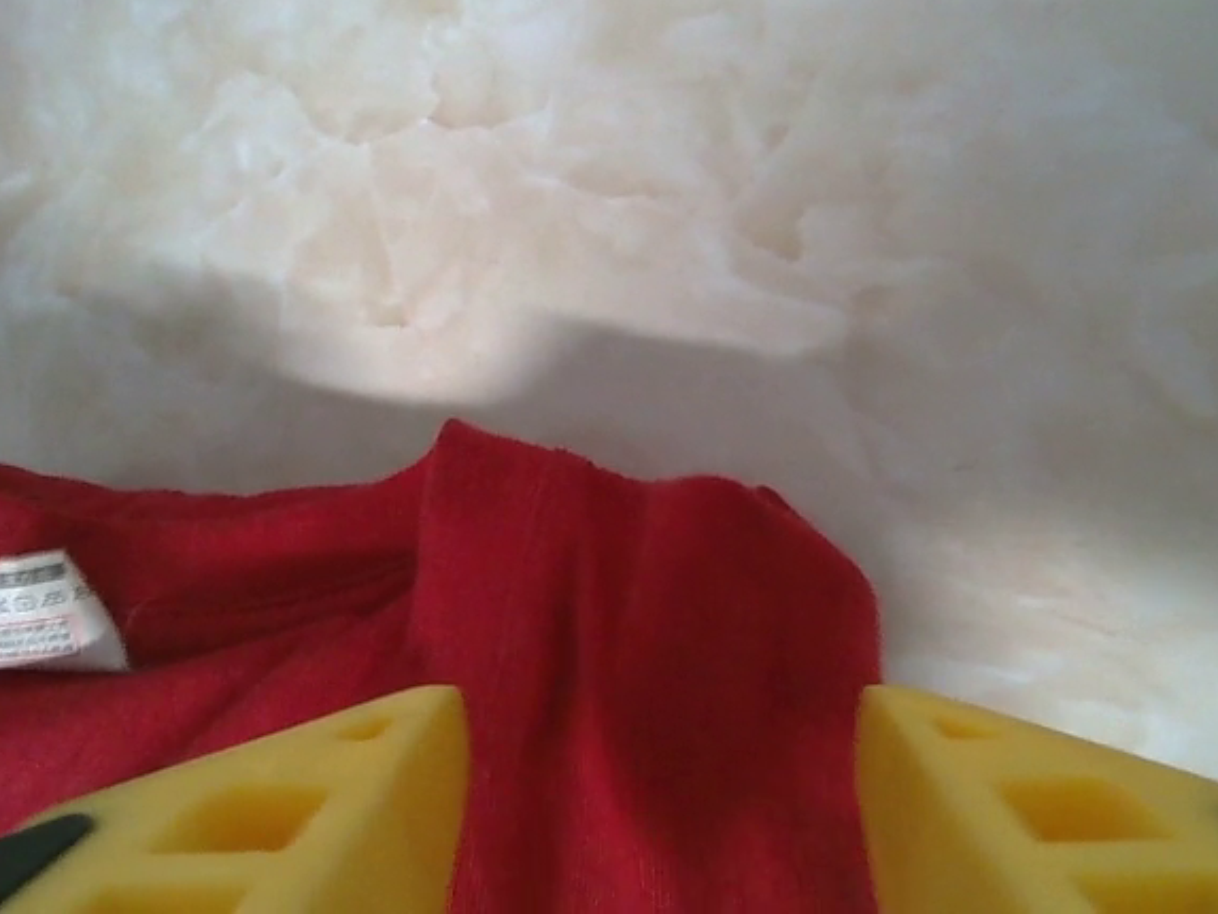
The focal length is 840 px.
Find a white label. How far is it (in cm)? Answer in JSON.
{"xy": [47, 613], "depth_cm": 14.1}
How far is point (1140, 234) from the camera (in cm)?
13.0
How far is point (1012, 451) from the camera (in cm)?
13.7
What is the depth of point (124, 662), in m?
0.146
